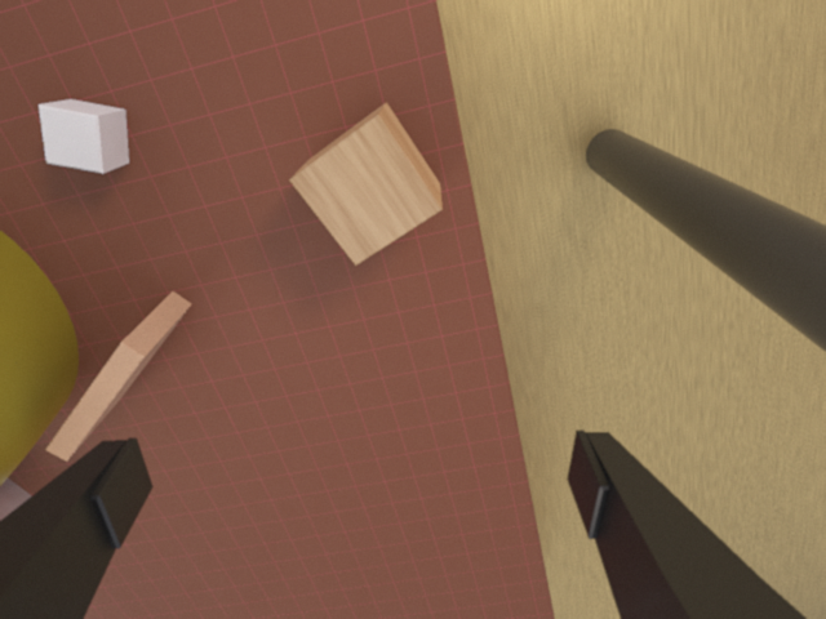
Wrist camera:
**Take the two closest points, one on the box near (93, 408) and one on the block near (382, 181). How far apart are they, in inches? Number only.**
5.3

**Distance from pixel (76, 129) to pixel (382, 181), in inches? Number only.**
6.9

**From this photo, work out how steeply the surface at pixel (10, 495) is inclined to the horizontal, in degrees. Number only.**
90

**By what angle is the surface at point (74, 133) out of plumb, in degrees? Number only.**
90

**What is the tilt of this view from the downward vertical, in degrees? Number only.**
27

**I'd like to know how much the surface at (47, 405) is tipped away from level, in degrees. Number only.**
85

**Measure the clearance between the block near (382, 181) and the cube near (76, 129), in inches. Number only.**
4.4

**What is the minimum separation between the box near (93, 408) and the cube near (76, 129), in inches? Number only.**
3.5

